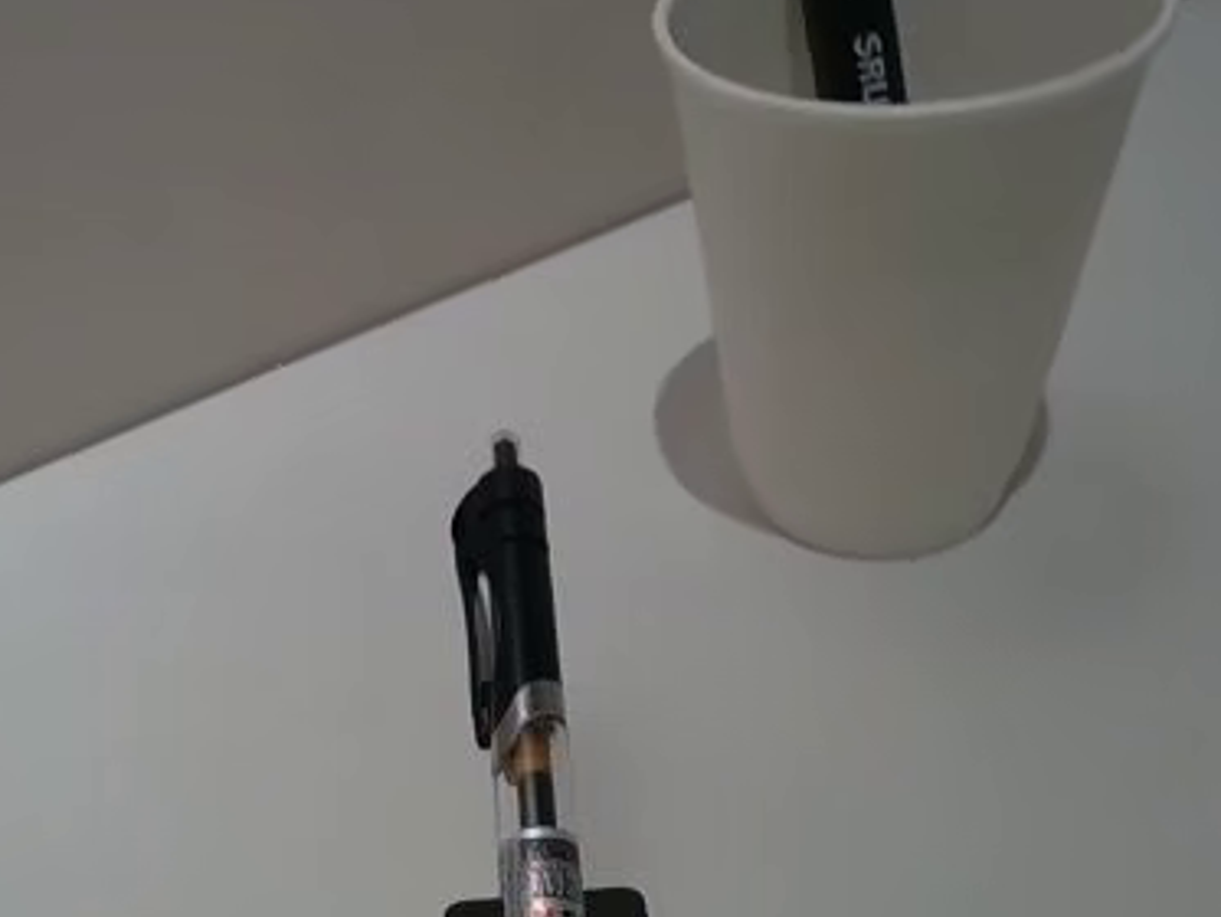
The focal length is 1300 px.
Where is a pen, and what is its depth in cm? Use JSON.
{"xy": [509, 689], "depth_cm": 18.5}
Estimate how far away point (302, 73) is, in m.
0.332
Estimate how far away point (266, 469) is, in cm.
33.9
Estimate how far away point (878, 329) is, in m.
0.238
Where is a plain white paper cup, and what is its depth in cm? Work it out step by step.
Position in the image: (898, 260)
Endpoints: (685, 146), (1081, 275)
Apparent size = sqrt((1081 - 685)^2 + (275 - 146)^2) = 416 px
True size ≈ 7.6 cm
Depth = focal length * true size / apparent size = 1300 * 7.6 / 416 = 23.8 cm
